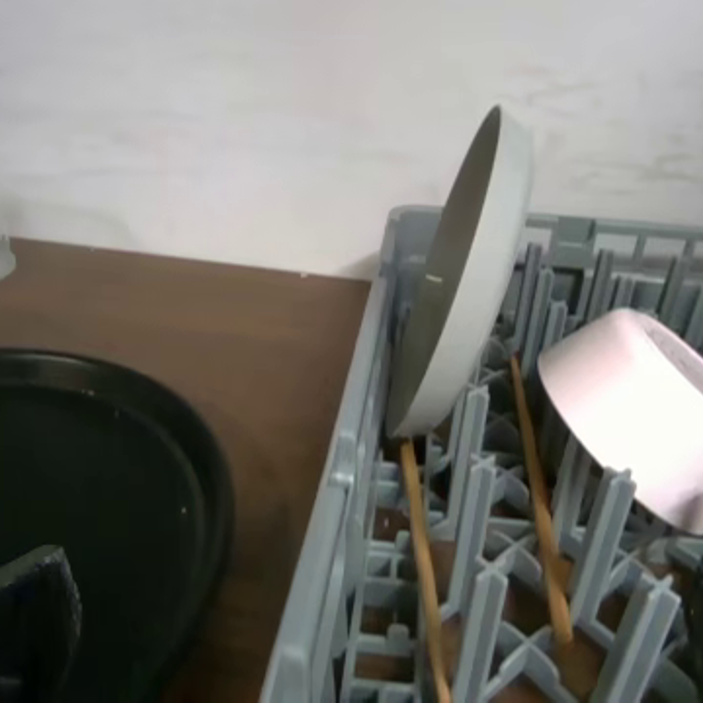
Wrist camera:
Ignoring sideways offset, the stick near (x=420, y=534) is ahead of the fingertips along the approach axis by 6.6 inches.
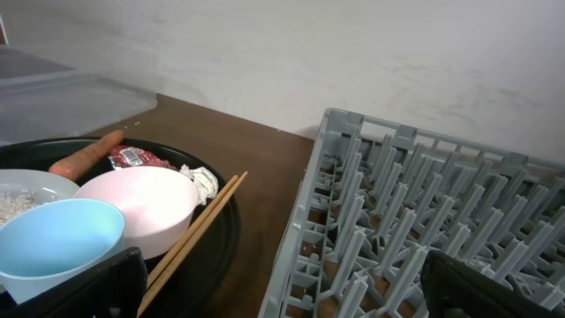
Ignoring sideways offset, the stick near (x=157, y=285) is ahead of the fingertips along the approach axis by 4.5 inches.
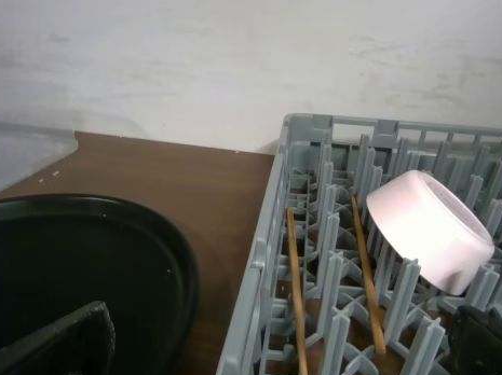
Ignoring sideways offset, the stick near (x=379, y=339) is ahead of the fingertips along the approach axis by 5.2 inches.
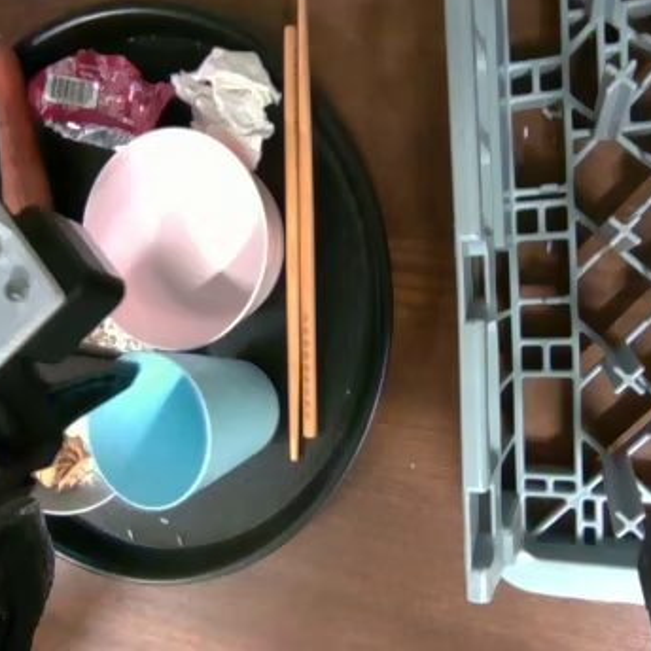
Ignoring sideways offset, the white-pink bowl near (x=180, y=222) is ahead of the fingertips along the approach axis by 11.7 inches.
